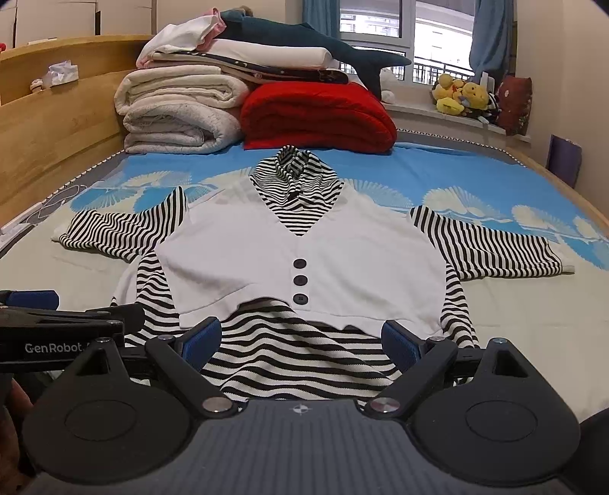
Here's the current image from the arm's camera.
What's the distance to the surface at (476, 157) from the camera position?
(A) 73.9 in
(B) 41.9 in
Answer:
B
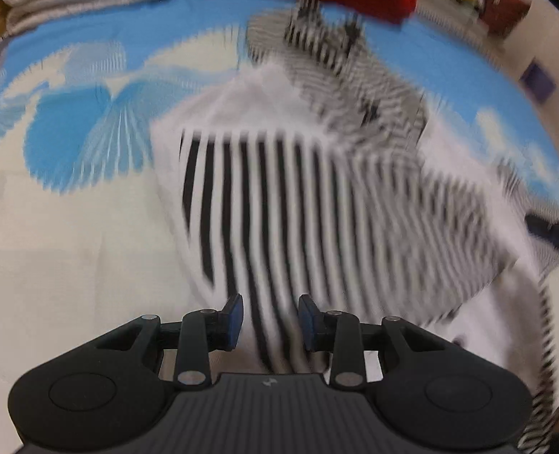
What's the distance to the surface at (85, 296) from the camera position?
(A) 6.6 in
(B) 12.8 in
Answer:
A
